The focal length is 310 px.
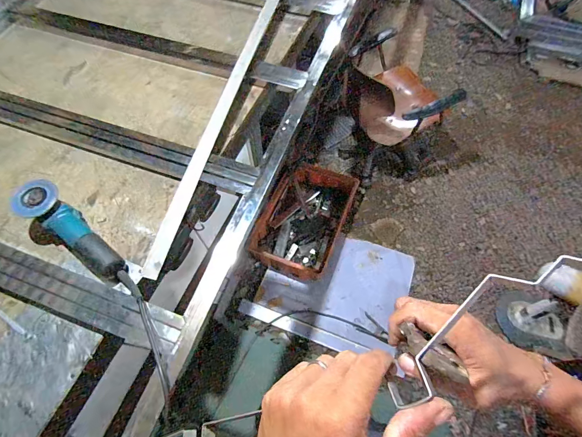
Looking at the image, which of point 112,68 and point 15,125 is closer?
point 15,125

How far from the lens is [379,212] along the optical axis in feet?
5.44

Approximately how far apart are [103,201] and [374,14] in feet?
7.74

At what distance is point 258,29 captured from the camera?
3.351 ft

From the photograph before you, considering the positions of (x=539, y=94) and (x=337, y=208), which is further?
(x=539, y=94)

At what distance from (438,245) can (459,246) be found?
10.2cm

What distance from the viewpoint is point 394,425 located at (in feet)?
0.68

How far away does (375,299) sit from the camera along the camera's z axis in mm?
1450

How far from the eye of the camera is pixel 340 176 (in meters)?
1.66

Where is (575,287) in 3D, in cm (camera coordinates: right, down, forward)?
(96.4, 23.3, 106.8)

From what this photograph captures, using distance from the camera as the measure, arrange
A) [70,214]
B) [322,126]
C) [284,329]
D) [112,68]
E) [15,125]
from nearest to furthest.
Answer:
[70,214], [15,125], [112,68], [284,329], [322,126]

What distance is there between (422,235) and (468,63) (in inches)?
53.62

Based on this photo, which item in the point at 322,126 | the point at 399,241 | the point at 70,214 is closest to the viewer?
the point at 70,214

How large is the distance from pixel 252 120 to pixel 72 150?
52.8cm

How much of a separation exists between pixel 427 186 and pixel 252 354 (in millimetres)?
1233

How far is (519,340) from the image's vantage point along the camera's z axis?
51.36 inches

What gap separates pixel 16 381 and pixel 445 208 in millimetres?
1744

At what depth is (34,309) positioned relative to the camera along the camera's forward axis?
26.48 inches

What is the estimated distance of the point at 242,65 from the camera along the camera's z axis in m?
0.94

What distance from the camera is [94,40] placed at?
3.629 ft

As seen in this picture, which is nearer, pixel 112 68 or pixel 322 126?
pixel 112 68

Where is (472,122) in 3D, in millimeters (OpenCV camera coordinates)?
(1093, -578, 1894)

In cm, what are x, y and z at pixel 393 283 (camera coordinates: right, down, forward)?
(48.1, 30.5, 147.4)
